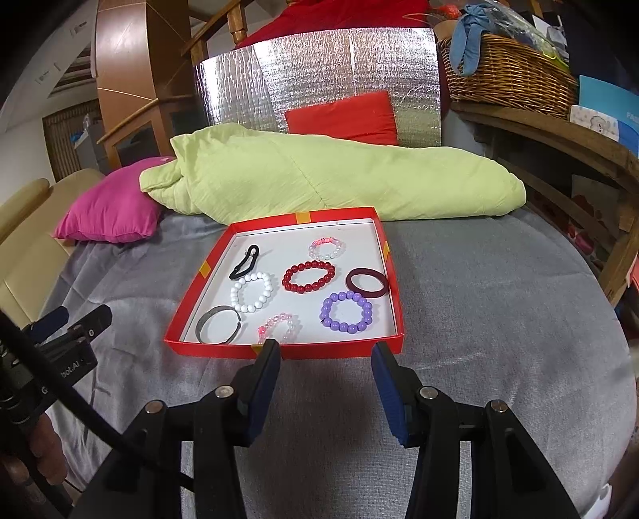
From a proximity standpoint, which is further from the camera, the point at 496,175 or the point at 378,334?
the point at 496,175

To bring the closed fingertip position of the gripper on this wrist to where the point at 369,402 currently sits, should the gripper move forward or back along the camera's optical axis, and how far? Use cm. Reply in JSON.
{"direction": "forward", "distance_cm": 6.1}

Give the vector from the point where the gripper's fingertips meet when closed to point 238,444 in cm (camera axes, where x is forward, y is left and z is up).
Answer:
(-6.9, 2.7, -1.3)

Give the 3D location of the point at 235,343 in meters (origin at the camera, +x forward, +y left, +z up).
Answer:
(0.257, 0.098, -0.069)

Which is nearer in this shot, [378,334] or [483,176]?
[378,334]

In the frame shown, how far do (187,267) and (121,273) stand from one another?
0.251 m

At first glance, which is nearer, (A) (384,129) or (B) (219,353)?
(B) (219,353)

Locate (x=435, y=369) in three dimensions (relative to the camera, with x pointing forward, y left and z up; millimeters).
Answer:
(201, -103, -81)

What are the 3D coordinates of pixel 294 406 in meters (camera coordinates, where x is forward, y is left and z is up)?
(0.196, 0.026, -0.110)

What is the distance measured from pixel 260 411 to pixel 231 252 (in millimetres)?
370

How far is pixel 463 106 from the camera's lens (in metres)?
0.593

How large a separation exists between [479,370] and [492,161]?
0.406 m

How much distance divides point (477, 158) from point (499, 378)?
41.1 cm

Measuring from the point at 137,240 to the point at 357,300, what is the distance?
2.149 ft

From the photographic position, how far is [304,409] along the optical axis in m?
0.193

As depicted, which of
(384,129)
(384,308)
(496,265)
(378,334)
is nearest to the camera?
(378,334)

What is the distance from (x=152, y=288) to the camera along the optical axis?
366 mm

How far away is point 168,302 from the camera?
1.085ft

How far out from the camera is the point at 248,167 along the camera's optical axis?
0.416 metres

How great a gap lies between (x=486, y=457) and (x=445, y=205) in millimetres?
419

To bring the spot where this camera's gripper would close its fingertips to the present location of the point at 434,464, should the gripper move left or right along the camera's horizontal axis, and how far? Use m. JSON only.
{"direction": "right", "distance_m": 0.026}

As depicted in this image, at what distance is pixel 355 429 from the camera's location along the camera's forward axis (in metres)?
0.173

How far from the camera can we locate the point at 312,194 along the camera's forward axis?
0.425 meters

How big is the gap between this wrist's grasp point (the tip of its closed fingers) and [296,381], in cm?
10.6

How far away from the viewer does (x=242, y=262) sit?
36.1 centimetres

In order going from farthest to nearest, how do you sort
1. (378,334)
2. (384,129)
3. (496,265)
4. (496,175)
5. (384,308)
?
(384,129), (496,175), (496,265), (384,308), (378,334)

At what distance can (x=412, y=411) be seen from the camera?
6.6 centimetres
